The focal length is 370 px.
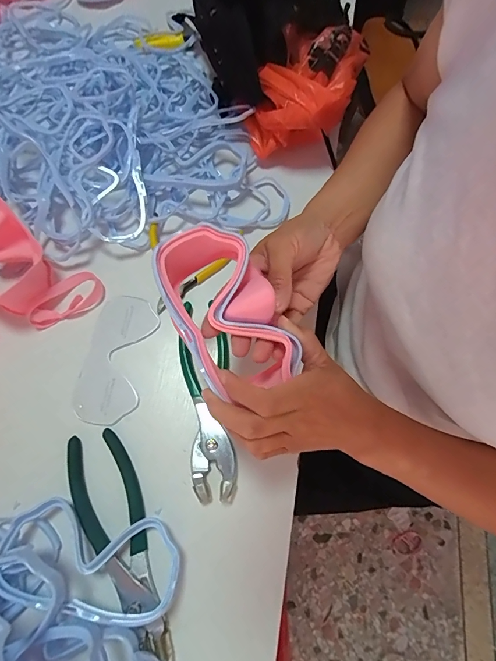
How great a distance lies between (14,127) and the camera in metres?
0.442

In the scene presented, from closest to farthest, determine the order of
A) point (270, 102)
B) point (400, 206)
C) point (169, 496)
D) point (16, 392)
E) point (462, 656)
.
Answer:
point (400, 206), point (169, 496), point (16, 392), point (270, 102), point (462, 656)

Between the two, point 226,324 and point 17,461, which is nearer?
point 226,324

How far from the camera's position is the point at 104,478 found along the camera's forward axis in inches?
13.86

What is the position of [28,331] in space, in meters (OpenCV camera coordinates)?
(-0.241, 0.001, 0.403)

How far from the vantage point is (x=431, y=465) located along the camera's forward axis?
0.290 metres

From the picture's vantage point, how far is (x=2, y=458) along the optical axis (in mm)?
362

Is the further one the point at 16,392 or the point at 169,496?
the point at 16,392

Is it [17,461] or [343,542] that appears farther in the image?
[343,542]

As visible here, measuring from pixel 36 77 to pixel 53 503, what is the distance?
1.726ft

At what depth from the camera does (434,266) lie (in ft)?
0.811

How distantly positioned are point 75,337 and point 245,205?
0.835 ft

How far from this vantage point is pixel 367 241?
31.7cm

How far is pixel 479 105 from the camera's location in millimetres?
199

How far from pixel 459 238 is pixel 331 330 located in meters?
0.264

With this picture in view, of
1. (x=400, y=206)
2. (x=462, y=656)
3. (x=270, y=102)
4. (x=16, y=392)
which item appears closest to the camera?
(x=400, y=206)

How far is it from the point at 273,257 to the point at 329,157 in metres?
0.258

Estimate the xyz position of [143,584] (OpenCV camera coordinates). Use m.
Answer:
(-0.091, 0.221, 0.320)

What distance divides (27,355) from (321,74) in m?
0.440

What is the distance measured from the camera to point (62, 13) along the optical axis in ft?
1.914

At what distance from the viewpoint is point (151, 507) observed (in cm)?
34.3

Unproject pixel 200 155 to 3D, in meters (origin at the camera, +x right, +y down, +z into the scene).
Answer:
(-0.059, -0.217, 0.455)

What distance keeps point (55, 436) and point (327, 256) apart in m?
0.318
